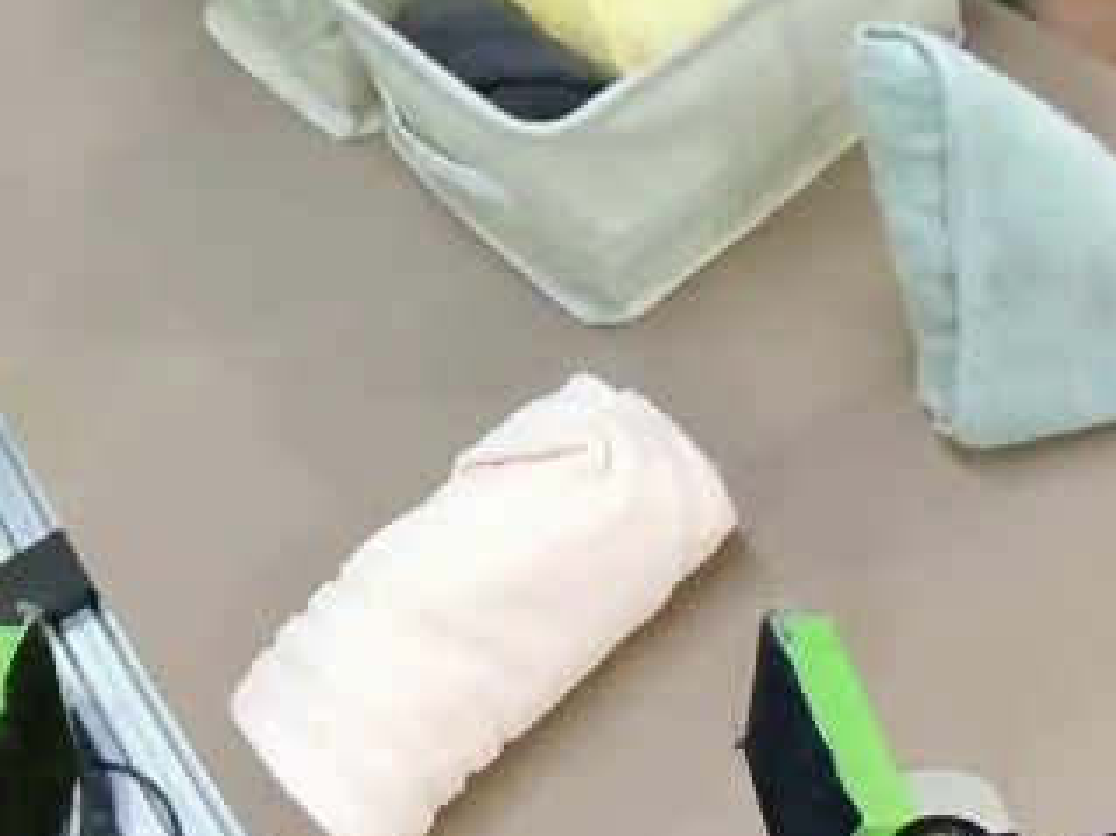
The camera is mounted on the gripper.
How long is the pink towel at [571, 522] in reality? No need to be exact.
Probably 21cm.
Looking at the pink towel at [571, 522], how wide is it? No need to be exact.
My estimate is 10cm.
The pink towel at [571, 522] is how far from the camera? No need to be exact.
Around 48cm.
